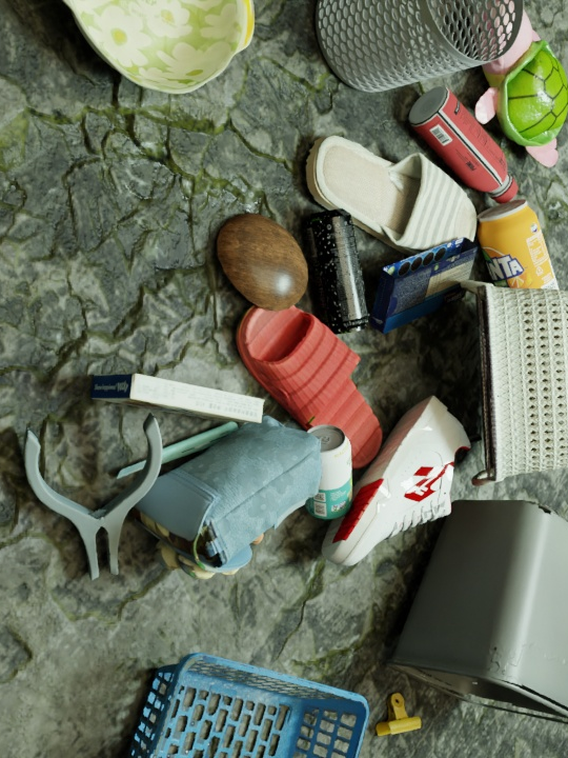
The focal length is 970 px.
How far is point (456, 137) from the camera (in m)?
1.19
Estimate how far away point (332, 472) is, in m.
1.03
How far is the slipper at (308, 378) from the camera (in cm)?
107.7
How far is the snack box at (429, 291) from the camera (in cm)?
116.9
